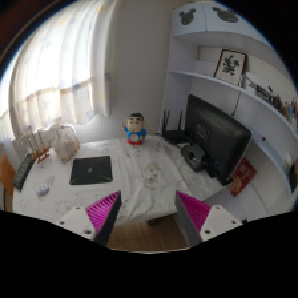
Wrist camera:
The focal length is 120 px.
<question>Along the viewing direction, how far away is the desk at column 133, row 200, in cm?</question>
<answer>50.1 cm</answer>
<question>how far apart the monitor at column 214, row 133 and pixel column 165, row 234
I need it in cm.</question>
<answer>113.2 cm</answer>
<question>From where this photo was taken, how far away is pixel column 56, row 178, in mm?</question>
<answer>490 mm</answer>
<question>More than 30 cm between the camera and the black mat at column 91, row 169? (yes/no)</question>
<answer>yes</answer>
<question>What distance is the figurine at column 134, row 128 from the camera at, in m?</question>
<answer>0.717 m</answer>
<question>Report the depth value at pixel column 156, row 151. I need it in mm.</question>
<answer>806 mm</answer>
